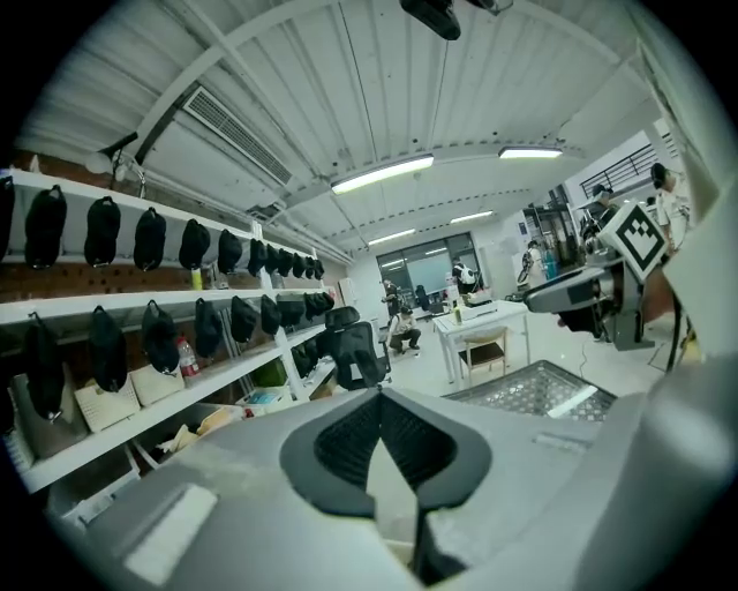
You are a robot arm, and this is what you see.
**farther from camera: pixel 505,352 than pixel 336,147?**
Nope

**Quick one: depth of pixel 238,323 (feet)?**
Around 2.5 ft

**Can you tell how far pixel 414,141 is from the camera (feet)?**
Around 5.2 ft

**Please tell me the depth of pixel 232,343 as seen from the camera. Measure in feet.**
Around 4.1 ft

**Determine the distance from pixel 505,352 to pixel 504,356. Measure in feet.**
Around 0.1 ft

